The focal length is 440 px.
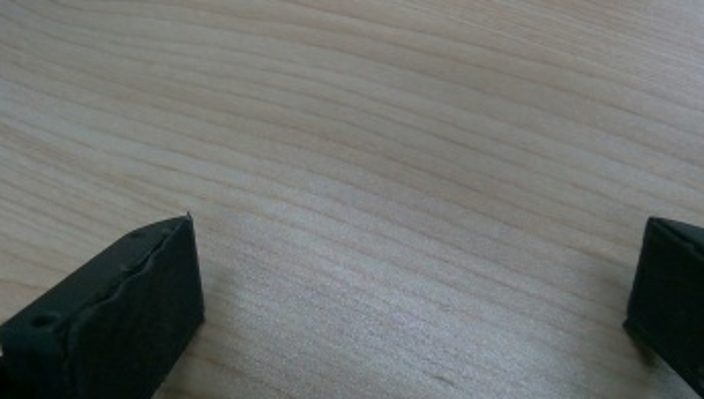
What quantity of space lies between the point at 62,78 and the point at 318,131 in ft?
0.247

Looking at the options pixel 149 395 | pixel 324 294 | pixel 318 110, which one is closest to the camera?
pixel 149 395

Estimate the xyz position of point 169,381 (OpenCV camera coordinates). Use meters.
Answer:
(-0.036, 0.036, 0.088)

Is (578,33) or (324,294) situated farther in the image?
(578,33)

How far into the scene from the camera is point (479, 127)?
0.373ft

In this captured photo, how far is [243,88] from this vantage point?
0.404 ft

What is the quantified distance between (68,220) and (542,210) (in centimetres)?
11.1

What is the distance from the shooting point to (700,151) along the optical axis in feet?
0.353

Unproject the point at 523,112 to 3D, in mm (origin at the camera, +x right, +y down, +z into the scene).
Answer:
(46, -23, 116)

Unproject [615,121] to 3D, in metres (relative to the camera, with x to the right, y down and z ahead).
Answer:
(0.070, -0.021, 0.113)

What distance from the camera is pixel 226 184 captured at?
10.9 centimetres

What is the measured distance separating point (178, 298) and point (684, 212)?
11.2 cm

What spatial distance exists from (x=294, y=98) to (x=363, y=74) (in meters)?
0.021

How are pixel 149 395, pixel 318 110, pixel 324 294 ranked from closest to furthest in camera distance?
pixel 149 395
pixel 324 294
pixel 318 110

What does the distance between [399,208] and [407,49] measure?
52 millimetres

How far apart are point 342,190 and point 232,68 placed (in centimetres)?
5.1

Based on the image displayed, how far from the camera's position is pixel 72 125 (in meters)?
0.119

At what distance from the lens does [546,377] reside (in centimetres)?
8.5

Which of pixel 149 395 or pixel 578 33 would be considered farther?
pixel 578 33

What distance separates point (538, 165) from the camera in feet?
0.354

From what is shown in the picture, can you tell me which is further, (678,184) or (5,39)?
(5,39)

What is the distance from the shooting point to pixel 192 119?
119mm

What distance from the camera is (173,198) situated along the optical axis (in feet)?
0.353
